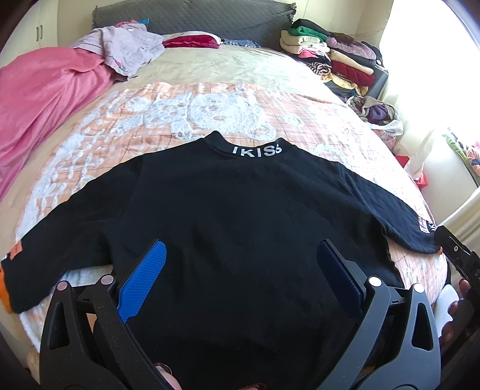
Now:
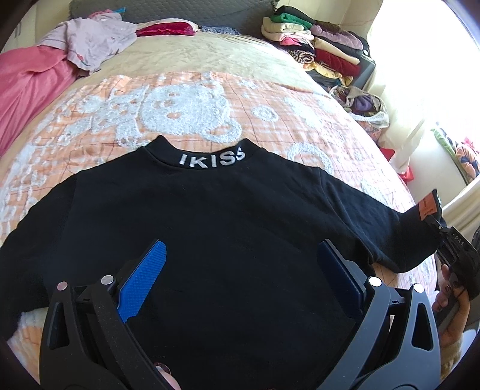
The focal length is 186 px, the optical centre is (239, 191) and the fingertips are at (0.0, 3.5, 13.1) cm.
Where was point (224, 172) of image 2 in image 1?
[267, 161]
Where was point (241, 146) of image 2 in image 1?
[278, 142]
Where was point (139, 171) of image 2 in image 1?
[201, 156]
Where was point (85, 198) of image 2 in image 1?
[153, 174]
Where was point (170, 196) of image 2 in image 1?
[228, 175]
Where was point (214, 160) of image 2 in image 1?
[259, 152]
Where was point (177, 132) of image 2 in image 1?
[225, 131]
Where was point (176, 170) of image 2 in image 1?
[230, 157]
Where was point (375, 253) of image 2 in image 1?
[387, 226]
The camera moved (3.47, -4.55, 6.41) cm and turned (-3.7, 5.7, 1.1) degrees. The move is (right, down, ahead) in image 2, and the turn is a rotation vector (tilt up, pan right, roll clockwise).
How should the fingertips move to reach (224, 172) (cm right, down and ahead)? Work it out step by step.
In image 1: (267, 161)
Lens distortion: small
Corrected for the turn = (267, 161) rotated by (3.7, -5.7, -1.1) degrees = (248, 149)
Disparity in x = 248 - 224 = 24 px
Pixels from centre = 248 - 239 = 9 px
Depth = (focal length * move right - pixels from centre * move ahead) / disparity = (186 * 3.47 - 9 * 6.41) / 24 = (645.42 - 57.69) / 24 = 587.73 / 24 = 24.5 cm
Right of the camera = (x - centre x) * depth / focal length = (224 - 239) * 24.5 / 186 = -2.0 cm
Down from the camera = (y - centre y) * depth / focal length = (172 - 191) * 24.5 / 186 = -2.5 cm
Offset = (right, down, depth) - fingertips = (-2.0, -2.5, 24.5) - (0.0, 3.5, 13.1) = (-2.0, -6.0, 11.4) cm
Would closing now pinch that exact spot? no
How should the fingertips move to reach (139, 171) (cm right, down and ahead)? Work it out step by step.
In image 1: (201, 156)
Lens distortion: too large to triangulate
Estimated depth ~ 20.2 cm
Right of the camera ~ -12.2 cm
Down from the camera ~ -2.5 cm
Offset = (right, down, depth) - fingertips = (-12.2, -2.5, 20.2) - (0.0, 3.5, 13.1) = (-12.2, -6.0, 7.1) cm
Would closing now pinch that exact spot? no
